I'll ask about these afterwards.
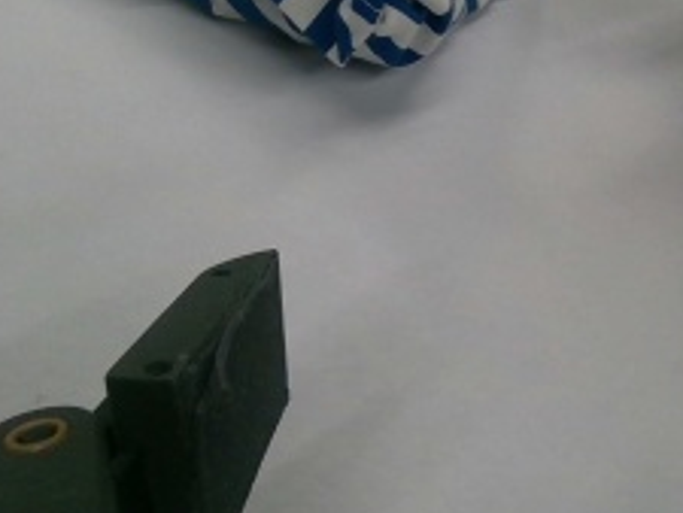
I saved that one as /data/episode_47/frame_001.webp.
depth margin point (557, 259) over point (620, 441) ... 4 cm.
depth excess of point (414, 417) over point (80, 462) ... 9 cm.
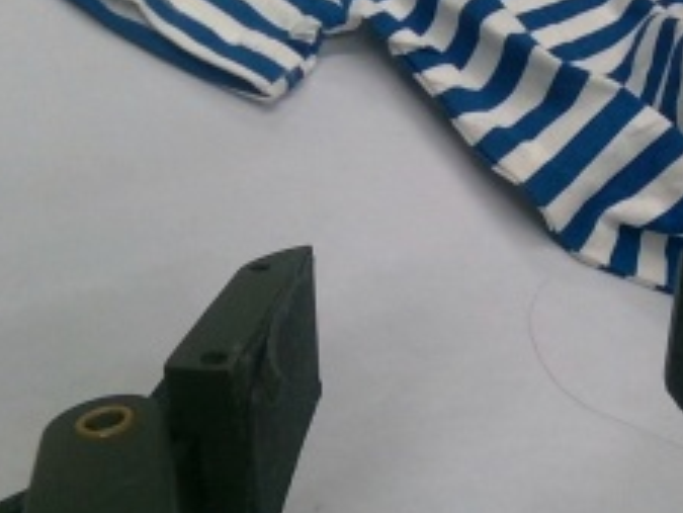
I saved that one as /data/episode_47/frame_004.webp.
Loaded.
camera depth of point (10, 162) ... 17 cm.
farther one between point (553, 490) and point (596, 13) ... Point (596, 13).
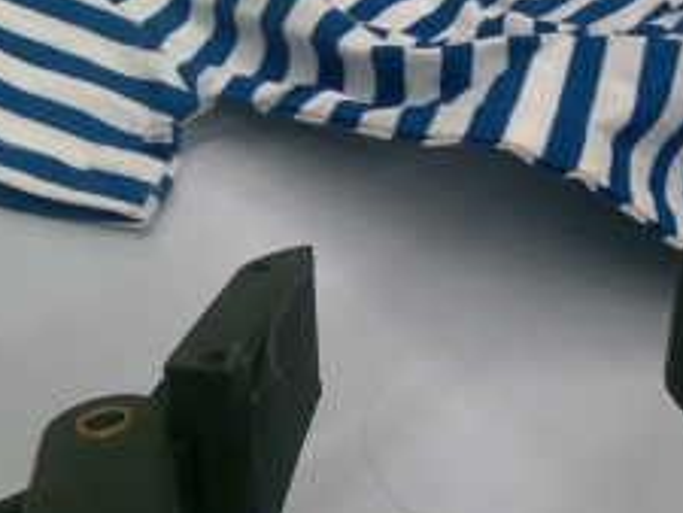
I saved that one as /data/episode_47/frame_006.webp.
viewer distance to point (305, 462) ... 15 cm.
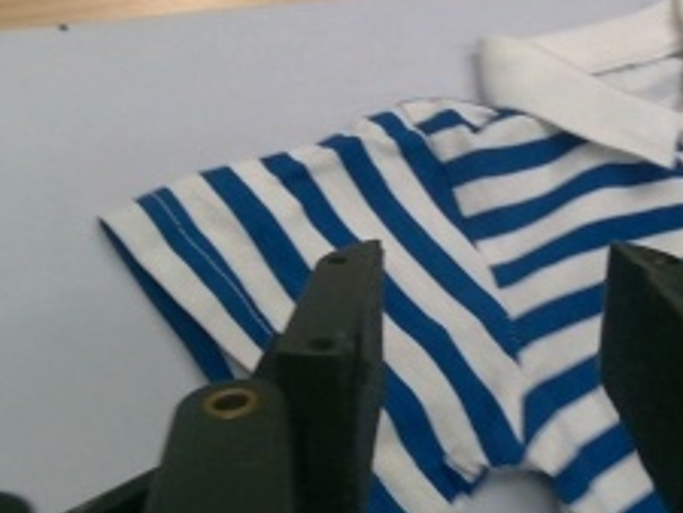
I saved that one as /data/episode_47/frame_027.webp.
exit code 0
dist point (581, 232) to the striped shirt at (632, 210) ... 3 cm.
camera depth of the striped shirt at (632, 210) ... 21 cm.
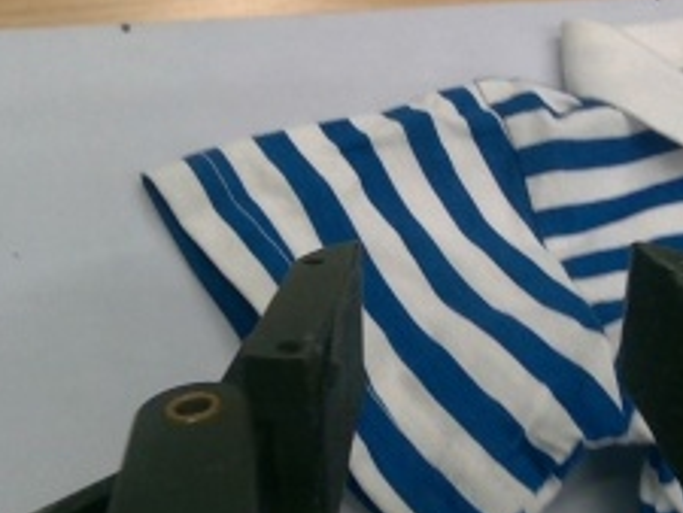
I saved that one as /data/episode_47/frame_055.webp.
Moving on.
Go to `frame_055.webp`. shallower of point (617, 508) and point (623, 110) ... Point (617, 508).
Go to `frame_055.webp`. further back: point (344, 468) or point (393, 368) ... Point (393, 368).
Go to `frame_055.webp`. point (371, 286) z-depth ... 16 cm.
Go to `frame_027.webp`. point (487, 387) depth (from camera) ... 17 cm.
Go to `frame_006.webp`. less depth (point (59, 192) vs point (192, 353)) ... Point (192, 353).
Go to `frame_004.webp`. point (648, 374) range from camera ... 17 cm.
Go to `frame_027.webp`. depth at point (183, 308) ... 17 cm.
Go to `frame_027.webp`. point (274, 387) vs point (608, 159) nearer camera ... Point (274, 387).
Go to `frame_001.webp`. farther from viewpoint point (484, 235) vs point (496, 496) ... Point (484, 235).
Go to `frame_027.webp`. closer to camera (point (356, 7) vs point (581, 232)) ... Point (581, 232).
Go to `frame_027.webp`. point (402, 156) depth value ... 21 cm.
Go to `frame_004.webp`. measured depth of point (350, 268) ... 17 cm.
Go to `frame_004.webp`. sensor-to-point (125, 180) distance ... 17 cm.
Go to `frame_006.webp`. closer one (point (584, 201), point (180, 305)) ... Point (180, 305).
